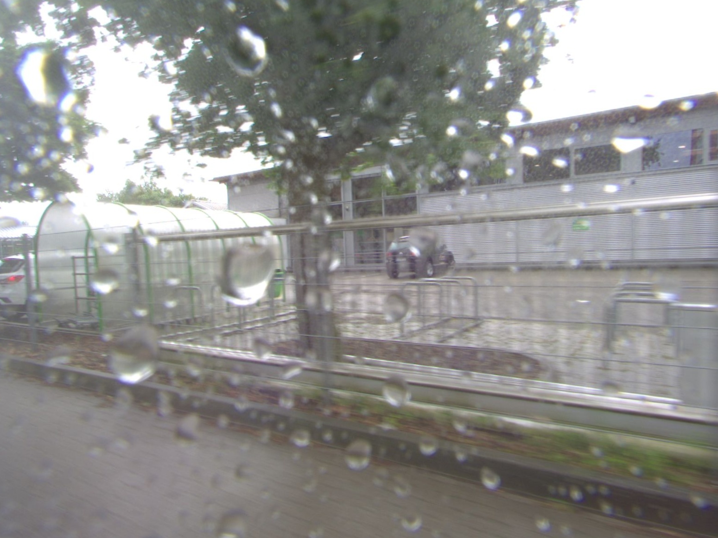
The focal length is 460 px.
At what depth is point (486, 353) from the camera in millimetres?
5523

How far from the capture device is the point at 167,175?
475cm

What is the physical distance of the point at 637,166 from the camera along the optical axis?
19978mm

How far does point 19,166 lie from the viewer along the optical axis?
9.26 m

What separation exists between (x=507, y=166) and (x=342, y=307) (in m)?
2.83

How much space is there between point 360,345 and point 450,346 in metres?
1.47

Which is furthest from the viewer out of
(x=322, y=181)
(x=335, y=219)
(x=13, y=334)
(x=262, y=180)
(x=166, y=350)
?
(x=262, y=180)

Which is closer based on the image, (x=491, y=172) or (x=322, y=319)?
(x=322, y=319)

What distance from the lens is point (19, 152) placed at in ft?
28.9

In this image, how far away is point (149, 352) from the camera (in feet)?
16.7

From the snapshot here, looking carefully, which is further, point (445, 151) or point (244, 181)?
point (244, 181)

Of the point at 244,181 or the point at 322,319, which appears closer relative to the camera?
the point at 322,319

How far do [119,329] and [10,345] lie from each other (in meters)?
2.18

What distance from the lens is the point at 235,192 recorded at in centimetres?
3308

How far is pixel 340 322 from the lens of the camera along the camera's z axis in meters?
3.72

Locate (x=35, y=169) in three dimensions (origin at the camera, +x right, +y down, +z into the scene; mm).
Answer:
(-6277, -1855, 8891)

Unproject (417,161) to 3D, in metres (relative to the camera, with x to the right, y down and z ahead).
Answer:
(0.63, -1.10, 4.84)

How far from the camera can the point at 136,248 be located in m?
4.93

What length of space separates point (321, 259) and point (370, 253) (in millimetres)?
380

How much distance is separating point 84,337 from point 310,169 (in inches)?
211

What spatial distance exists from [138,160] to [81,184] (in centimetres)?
737

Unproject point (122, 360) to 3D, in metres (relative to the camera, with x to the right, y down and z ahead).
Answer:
(-2.88, 1.08, 5.54)

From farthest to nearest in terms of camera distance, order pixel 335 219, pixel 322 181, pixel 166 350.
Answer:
pixel 166 350 → pixel 322 181 → pixel 335 219
